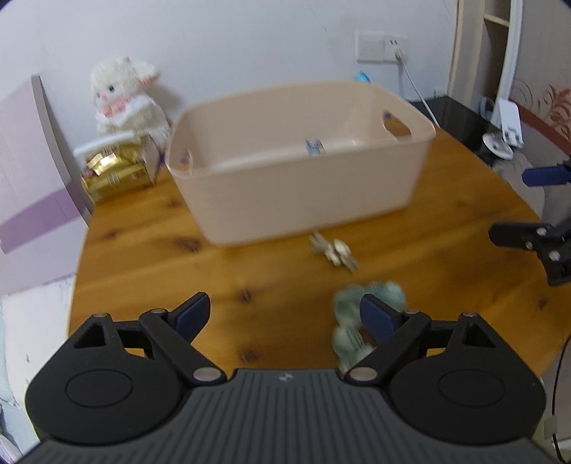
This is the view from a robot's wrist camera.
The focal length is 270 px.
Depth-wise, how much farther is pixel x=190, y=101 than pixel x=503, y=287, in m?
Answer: 0.310 meters
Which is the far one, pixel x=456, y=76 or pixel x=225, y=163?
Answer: pixel x=456, y=76
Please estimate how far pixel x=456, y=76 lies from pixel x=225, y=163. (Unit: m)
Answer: 0.848 meters
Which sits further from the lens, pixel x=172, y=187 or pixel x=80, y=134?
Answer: pixel x=80, y=134
